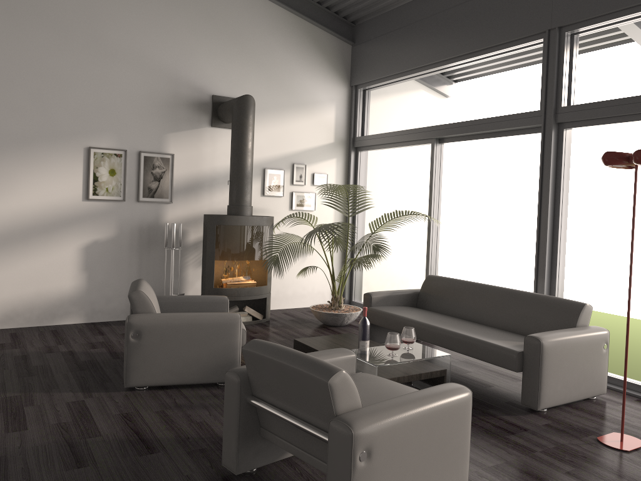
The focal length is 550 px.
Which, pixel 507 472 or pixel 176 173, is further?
pixel 176 173

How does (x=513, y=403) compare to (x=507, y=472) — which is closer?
(x=507, y=472)

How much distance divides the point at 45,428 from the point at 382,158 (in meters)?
5.85

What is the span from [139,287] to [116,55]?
10.3 ft

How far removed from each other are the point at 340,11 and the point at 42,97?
12.8ft

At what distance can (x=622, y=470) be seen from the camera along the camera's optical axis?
305 centimetres

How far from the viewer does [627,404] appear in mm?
4122

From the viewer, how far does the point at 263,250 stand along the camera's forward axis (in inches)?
252

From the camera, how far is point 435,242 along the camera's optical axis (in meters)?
6.50

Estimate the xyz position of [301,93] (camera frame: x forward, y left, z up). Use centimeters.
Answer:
(737, 25, 166)

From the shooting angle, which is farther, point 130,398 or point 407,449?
point 130,398

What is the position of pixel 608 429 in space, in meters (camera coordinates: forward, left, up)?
(3.63, -1.88, -1.38)

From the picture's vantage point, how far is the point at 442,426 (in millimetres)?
2510

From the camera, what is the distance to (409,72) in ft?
22.1

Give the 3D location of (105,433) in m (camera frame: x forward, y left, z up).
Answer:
(3.26, 1.26, -1.26)

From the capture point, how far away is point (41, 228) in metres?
5.81

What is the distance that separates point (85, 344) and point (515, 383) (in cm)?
385

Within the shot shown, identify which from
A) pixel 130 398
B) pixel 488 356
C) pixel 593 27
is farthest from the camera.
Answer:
pixel 593 27

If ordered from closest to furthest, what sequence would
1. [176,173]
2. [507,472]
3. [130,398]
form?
[507,472], [130,398], [176,173]

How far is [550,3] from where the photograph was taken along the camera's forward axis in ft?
16.5

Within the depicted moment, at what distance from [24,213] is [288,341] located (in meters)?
3.02

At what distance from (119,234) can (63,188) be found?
2.50ft

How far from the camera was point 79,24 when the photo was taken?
5.93 metres
